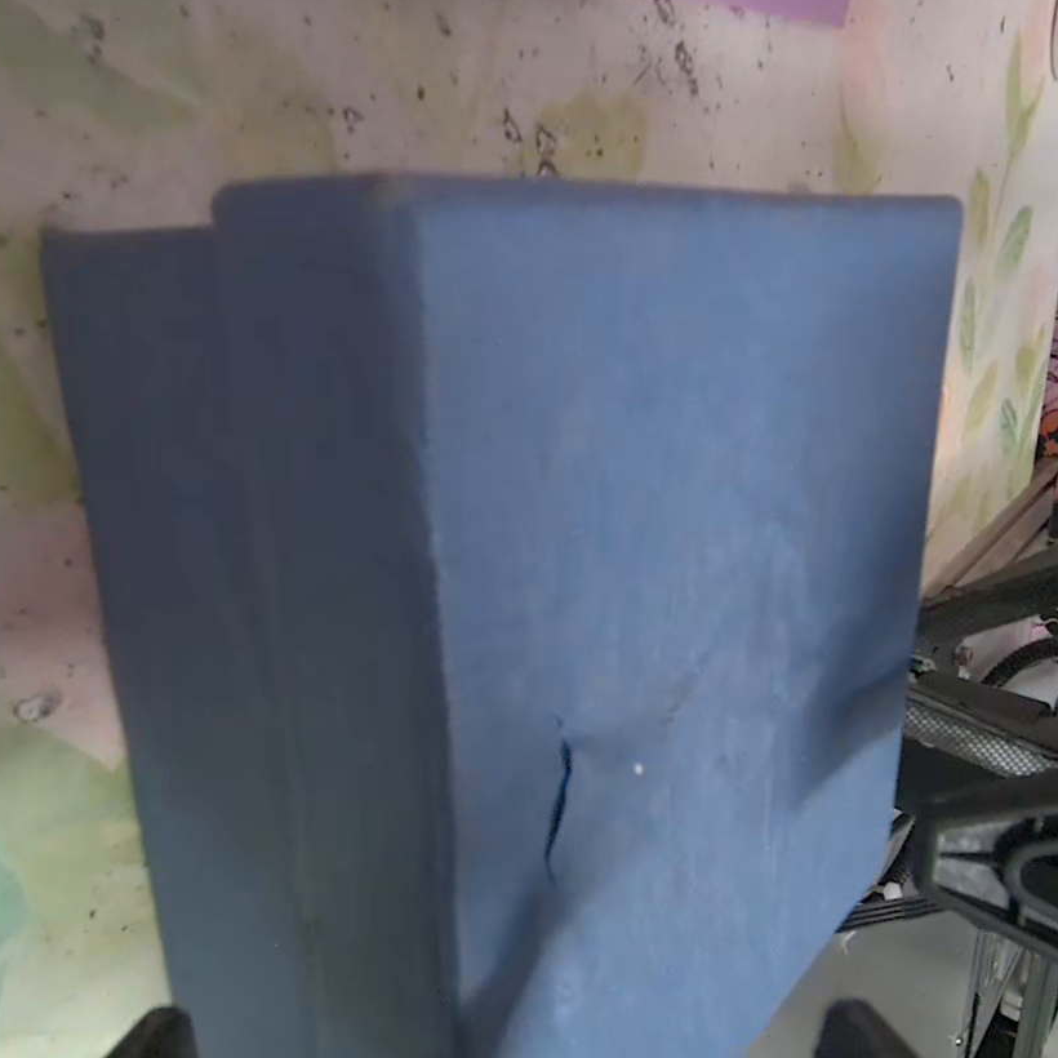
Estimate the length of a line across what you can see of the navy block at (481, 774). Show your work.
Actual size ≈ 13.3 cm
Edge pixels: (132, 761), (890, 790)
Size in the image = √((890 - 132)² + (790 - 761)²) = 759 px
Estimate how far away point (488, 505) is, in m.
0.083
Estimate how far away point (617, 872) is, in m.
0.109
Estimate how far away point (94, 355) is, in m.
0.110
